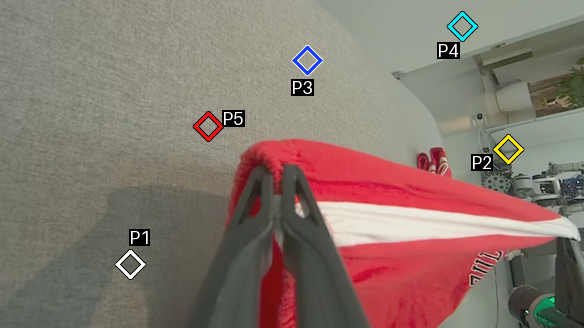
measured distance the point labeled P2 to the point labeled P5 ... 3761 mm
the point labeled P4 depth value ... 774 mm
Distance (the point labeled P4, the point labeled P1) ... 860 mm
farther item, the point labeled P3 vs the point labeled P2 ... The point labeled P2
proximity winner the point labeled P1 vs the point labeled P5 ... The point labeled P1
